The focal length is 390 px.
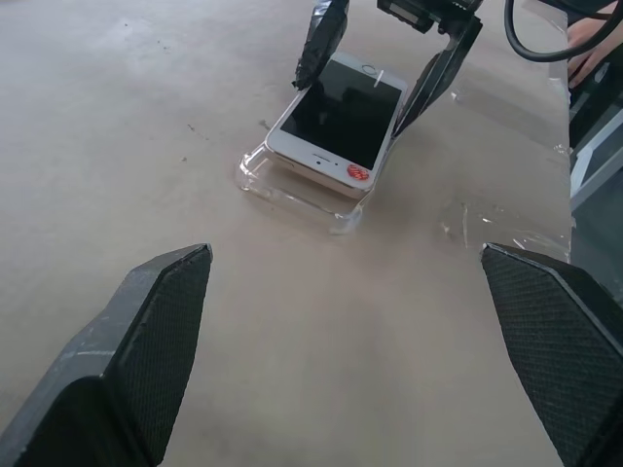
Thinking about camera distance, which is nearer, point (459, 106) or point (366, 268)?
point (366, 268)

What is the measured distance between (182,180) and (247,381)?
9.6 cm

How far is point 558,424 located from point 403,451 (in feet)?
0.190

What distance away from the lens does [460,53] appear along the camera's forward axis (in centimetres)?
21.4

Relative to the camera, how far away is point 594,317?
0.061m

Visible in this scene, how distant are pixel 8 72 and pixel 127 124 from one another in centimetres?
6.8

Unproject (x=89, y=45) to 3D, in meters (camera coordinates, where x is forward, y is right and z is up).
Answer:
(0.221, -0.131, 0.111)

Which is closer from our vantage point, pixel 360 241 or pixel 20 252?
pixel 20 252

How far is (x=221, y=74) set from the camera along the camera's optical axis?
23.3 cm

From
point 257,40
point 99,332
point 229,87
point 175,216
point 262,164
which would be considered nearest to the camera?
point 99,332

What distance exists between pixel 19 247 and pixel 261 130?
123 mm

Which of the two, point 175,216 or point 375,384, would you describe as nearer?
point 375,384

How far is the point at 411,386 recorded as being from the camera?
131 mm

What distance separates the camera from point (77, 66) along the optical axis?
207 millimetres

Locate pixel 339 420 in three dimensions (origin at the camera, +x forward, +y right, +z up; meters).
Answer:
(0.119, 0.008, -0.058)

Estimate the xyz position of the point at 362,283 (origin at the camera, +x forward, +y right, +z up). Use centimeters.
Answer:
(15.8, 2.1, -2.0)

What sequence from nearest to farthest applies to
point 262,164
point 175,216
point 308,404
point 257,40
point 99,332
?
point 99,332 → point 308,404 → point 175,216 → point 262,164 → point 257,40

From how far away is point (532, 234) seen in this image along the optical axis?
202mm

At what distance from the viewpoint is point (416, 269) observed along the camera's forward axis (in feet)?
0.553

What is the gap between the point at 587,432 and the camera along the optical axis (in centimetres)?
6.1

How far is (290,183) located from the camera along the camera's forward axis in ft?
0.614

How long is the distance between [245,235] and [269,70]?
0.454ft

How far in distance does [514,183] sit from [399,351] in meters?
0.148
